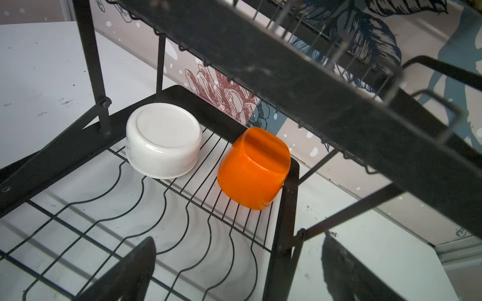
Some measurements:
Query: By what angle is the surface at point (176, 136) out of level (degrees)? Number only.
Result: 2
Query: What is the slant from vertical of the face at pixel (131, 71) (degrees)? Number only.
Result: 90
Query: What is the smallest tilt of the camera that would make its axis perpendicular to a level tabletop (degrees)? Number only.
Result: 49
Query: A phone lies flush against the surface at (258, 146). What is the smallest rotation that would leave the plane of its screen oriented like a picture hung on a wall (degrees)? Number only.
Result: 90
